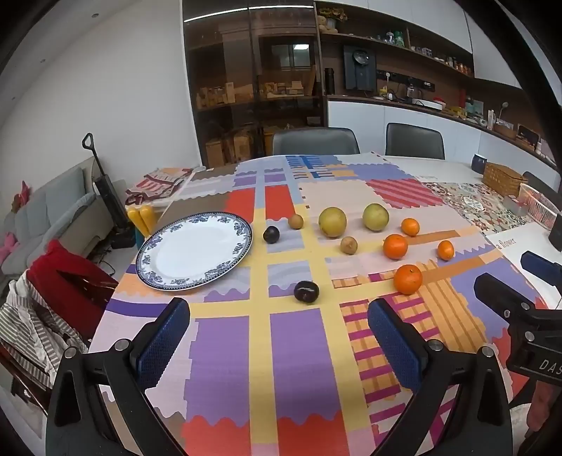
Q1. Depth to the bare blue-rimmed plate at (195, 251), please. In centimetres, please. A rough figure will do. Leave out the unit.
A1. 36

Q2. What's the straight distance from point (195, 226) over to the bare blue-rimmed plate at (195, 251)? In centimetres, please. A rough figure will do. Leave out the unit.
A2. 8

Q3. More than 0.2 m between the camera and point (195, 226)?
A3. Yes

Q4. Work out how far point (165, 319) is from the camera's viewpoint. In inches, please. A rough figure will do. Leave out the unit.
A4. 3

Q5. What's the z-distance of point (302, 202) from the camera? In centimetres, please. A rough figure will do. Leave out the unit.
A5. 47

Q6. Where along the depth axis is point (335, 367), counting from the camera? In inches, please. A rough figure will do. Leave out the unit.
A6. 7

